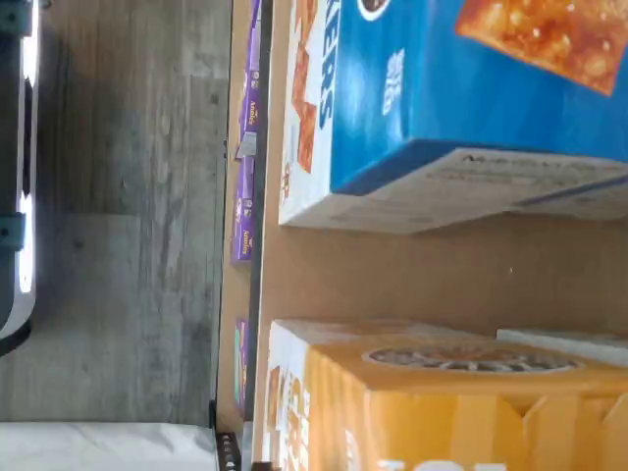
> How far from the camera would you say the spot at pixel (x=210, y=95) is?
It's roughly 104.5 centimetres from the lens.
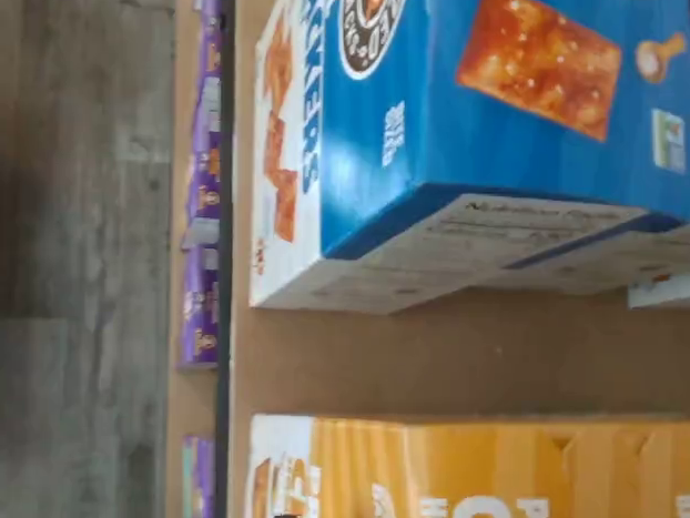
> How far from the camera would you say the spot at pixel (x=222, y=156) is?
It's roughly 39.9 centimetres from the lens.
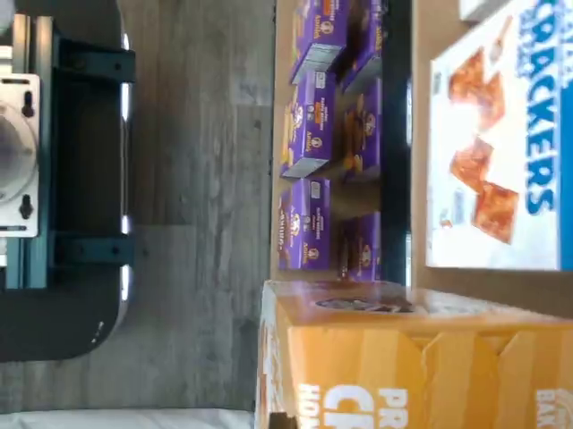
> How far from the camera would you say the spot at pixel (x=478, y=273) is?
It's roughly 36.9 centimetres from the lens.
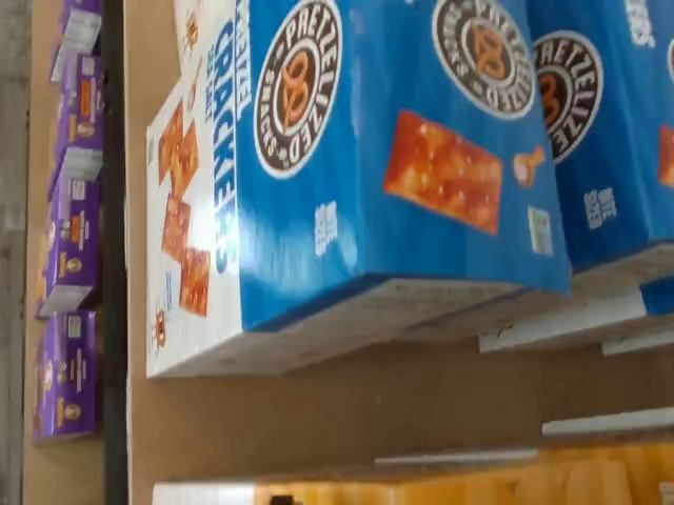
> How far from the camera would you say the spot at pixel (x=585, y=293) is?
It's roughly 30.0 centimetres from the lens.
